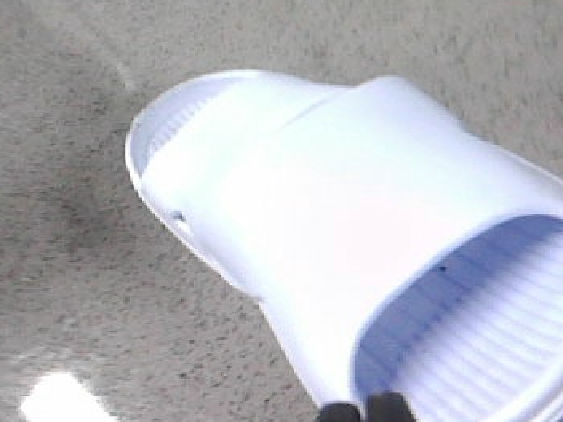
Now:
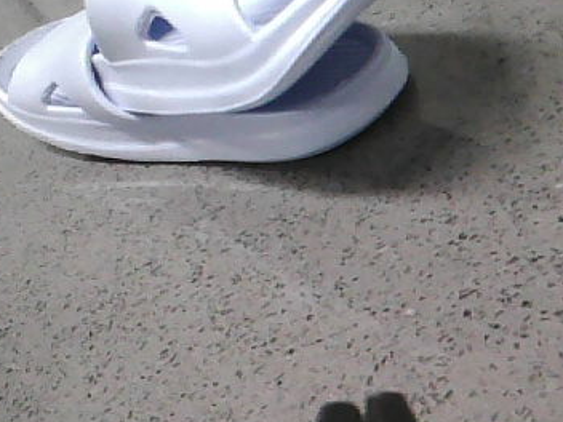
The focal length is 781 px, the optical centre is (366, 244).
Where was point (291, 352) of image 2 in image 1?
out of view
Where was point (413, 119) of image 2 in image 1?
out of view
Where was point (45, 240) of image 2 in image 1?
[164, 383]
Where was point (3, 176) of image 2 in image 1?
[137, 252]
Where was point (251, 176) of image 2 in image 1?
hidden
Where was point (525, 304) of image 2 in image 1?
out of view
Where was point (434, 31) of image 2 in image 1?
out of view
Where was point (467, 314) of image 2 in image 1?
out of view
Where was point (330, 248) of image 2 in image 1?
out of view
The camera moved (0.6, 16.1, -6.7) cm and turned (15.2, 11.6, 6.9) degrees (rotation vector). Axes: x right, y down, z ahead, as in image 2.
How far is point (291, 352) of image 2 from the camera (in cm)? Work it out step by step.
Same point in image 1: out of view, so can't triangulate
Depth by eye ≈ 24.6 cm
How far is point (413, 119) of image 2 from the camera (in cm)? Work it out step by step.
Same point in image 1: out of view, so can't triangulate
Depth by eye ≈ 31.2 cm
